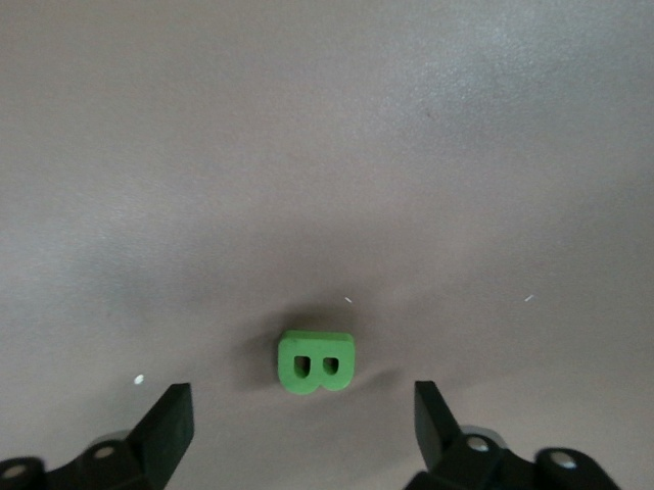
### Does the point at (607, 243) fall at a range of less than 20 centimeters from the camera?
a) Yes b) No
a

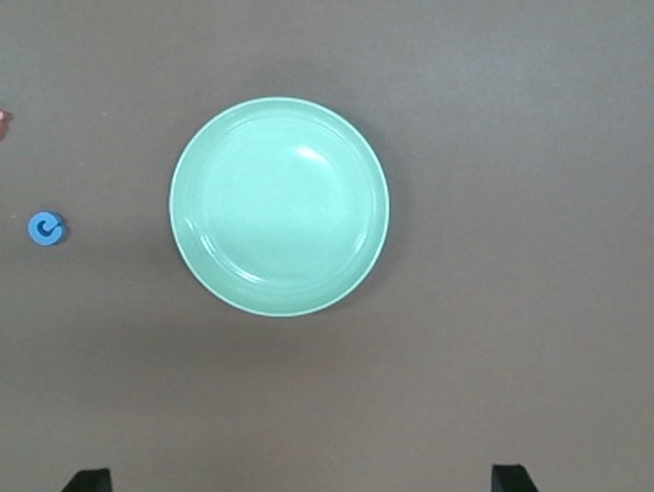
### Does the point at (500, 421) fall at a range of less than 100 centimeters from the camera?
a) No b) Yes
b

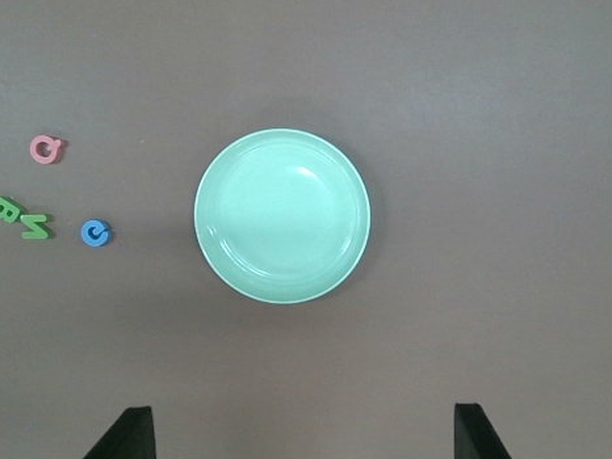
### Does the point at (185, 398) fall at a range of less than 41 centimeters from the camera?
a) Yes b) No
b

